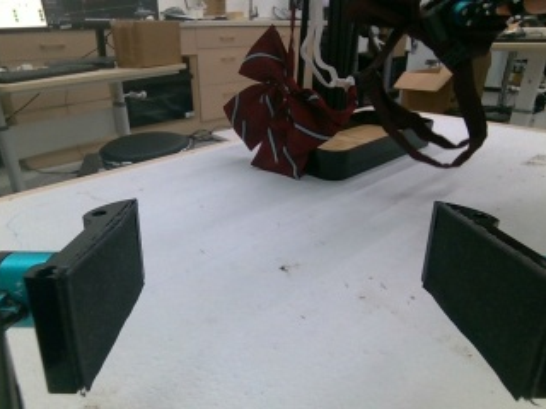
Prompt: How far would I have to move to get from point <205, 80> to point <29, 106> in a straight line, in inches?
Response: about 51 in

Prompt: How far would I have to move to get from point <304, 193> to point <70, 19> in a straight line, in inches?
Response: about 67 in

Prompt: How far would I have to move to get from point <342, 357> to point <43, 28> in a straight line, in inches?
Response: about 69 in

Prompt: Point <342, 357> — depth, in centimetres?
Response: about 17 cm

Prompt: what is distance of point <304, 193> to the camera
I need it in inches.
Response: about 13 in

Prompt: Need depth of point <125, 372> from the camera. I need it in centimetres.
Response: about 15 cm

